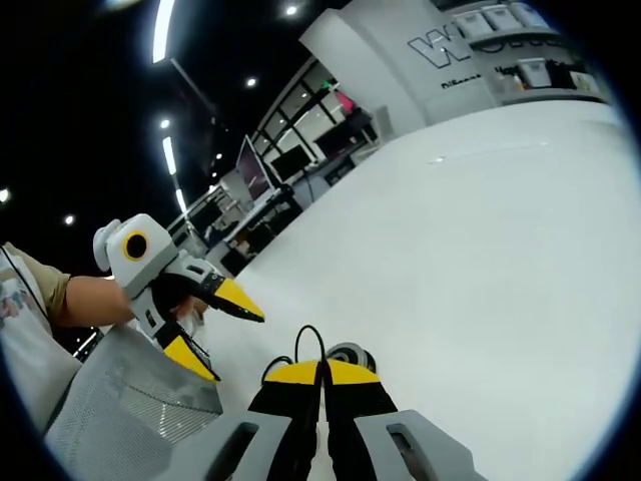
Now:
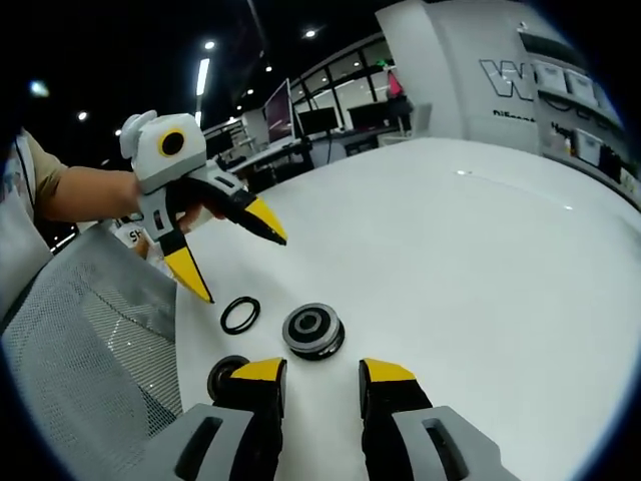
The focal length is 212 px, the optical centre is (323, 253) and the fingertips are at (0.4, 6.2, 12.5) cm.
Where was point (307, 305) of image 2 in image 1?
[331, 349]
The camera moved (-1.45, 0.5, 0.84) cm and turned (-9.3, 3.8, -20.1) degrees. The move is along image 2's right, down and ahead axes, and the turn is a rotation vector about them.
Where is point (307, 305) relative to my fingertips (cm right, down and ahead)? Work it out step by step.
In image 1: (331, 349)
Lens distortion: too large to triangulate
Depth ≈ 15.8 cm
Right of the camera = (x - centre x) * depth / focal length = (307 - 323) * 15.8 / 212 = -1.2 cm
Down from the camera = (y - centre y) * depth / focal length = (305 - 253) * 15.8 / 212 = 3.9 cm
From the fingertips = (right, down, depth) - fingertips = (-1.2, 3.9, 15.8) - (0.4, 6.2, 12.5) = (-1.6, -2.3, 3.3) cm
Between the fingers? no
